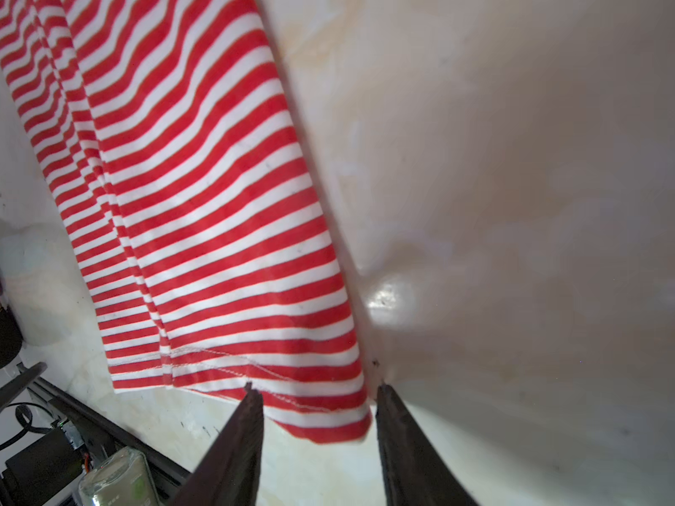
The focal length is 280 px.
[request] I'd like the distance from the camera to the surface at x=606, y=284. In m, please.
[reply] ~0.068 meters
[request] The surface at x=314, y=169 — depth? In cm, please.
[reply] ~9.2 centimeters
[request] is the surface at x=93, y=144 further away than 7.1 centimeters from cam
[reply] Yes
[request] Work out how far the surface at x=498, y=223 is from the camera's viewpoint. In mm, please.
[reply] ~73 millimeters
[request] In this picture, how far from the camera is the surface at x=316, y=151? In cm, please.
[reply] ~8.9 centimeters
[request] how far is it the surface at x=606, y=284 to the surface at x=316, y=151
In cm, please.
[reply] ~7.9 centimeters
